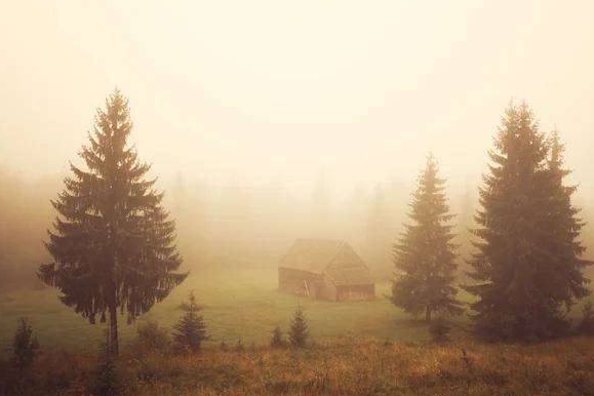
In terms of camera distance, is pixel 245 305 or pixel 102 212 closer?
pixel 102 212

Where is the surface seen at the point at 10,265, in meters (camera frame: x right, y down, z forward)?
(-38.57, 9.06, 54.70)

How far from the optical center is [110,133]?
2104 centimetres

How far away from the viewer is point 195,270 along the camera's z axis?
79.5 m

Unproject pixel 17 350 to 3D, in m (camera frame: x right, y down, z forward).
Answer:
(-11.05, 6.04, 16.09)

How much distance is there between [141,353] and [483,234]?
19.3 meters

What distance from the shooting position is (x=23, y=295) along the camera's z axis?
4840 cm

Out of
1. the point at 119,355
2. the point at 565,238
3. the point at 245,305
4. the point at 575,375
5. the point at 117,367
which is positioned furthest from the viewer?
the point at 245,305

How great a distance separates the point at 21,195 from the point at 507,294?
8015 cm

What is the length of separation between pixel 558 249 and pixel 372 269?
54626mm

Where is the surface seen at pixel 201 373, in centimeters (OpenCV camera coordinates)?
(-359, 663, 1527)

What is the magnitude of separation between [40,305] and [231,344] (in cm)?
2799

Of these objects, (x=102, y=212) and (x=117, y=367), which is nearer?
(x=117, y=367)

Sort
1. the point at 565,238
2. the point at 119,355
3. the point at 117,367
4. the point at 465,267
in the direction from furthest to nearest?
the point at 465,267 > the point at 565,238 > the point at 119,355 > the point at 117,367

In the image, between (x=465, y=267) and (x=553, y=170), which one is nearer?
(x=553, y=170)

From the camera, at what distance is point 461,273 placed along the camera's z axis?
2566 inches

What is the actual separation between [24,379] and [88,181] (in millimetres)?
9393

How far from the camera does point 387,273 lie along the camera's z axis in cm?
7297

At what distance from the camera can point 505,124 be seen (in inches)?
924

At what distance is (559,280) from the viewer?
21.7 metres

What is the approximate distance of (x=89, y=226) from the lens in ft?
65.5

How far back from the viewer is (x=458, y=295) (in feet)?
171

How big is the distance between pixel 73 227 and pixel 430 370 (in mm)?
17596
